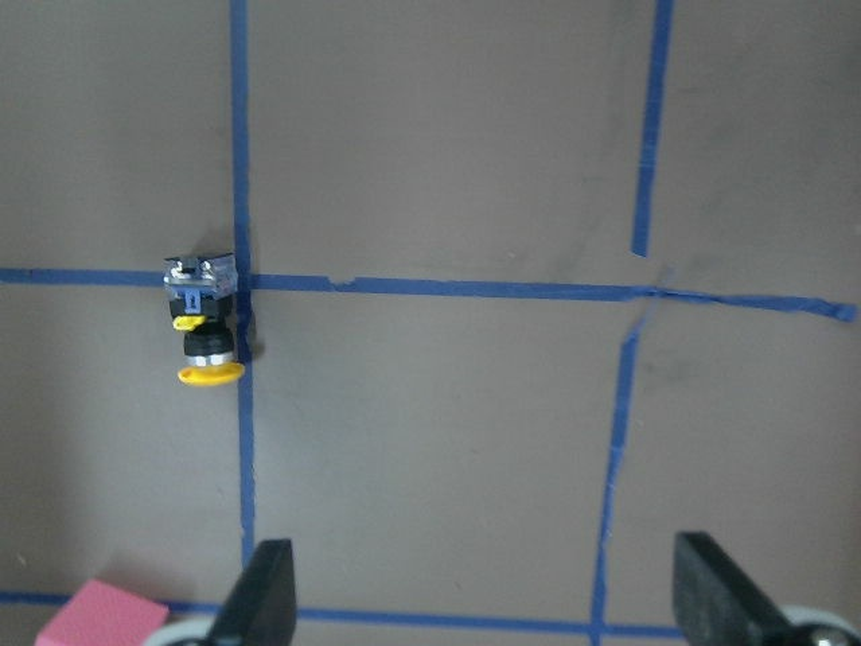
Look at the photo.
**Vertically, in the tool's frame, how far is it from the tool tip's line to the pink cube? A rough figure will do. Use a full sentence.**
To bring the jaws onto the pink cube vertically in the wrist view, the gripper should travel 16 cm down.

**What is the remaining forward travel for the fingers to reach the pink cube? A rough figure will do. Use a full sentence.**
Depth-wise, along the approach, the pink cube lies in front of the fingers by 24 cm.

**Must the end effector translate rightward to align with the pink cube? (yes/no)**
no

